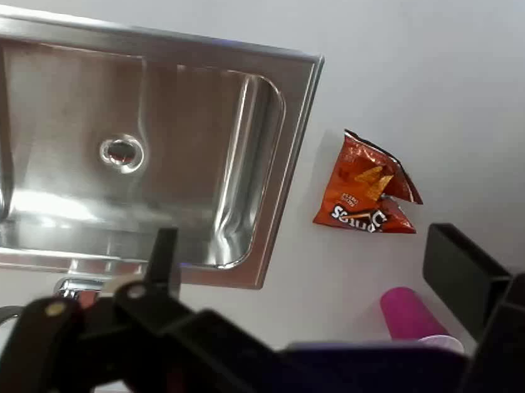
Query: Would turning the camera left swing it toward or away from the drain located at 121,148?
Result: toward
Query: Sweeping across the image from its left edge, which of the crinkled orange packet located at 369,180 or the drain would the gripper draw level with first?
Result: the drain
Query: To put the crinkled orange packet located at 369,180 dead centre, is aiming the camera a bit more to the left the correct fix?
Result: no
